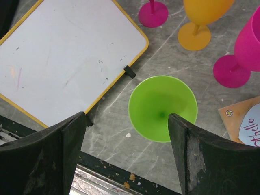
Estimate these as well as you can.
the point at (92,105) observed depth - 358 millimeters
the point at (224,44) observed depth - 359 millimeters
the point at (126,172) observed depth - 360 millimeters
the point at (107,151) observed depth - 360 millimeters
the point at (253,18) observed depth - 211 millimeters
the point at (234,99) observed depth - 334 millimeters
range the point at (253,18) to the point at (174,144) - 209 millimeters
